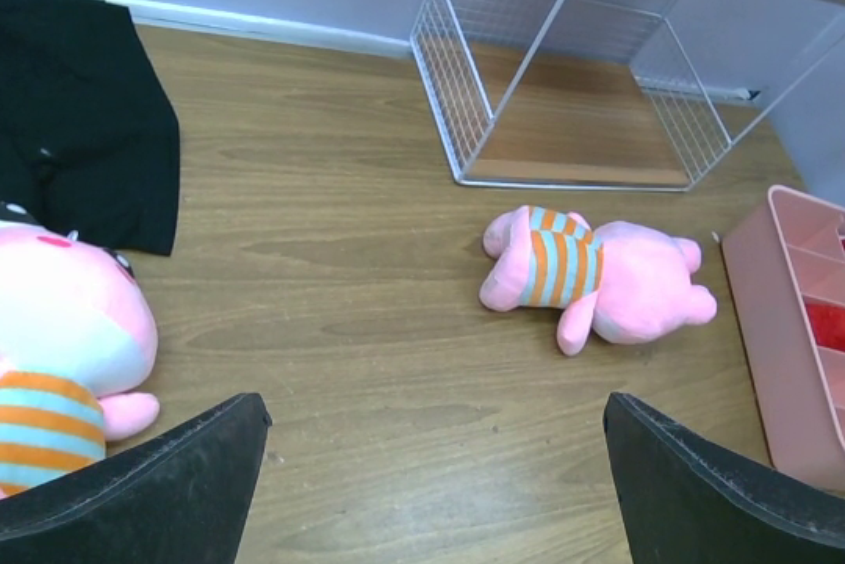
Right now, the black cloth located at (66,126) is 44.3 cm from the gripper tips.
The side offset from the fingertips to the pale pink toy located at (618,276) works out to 13.9 cm right.
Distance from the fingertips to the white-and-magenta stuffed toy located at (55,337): 26.4 cm.
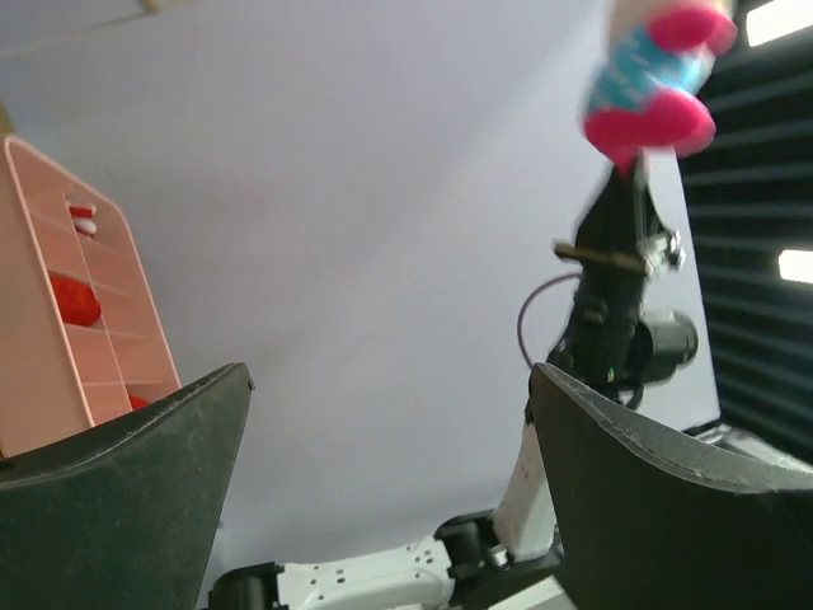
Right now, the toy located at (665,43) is 29.4 cm from the gripper tips.
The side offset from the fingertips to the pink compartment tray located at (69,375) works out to 28.4 cm left.
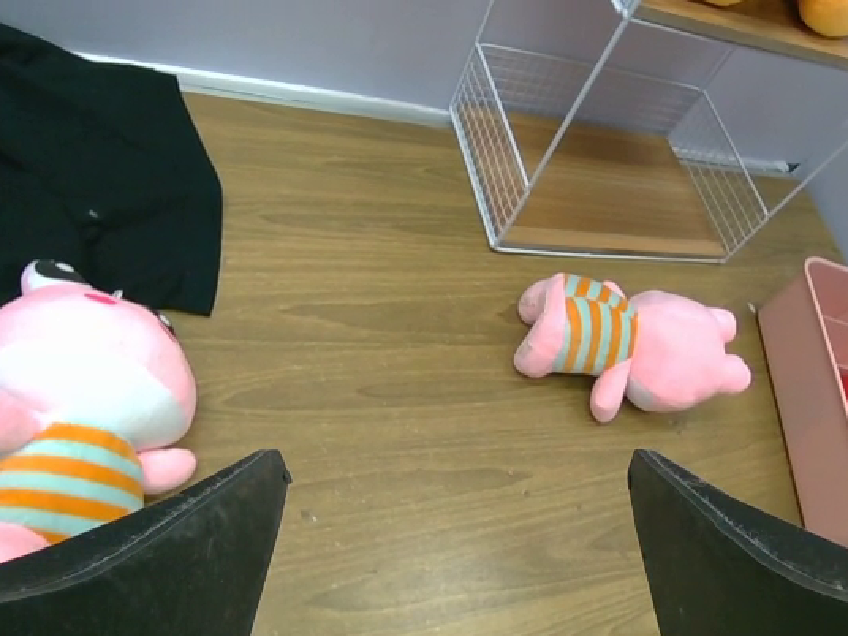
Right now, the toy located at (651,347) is 39.7 cm from the gripper tips.
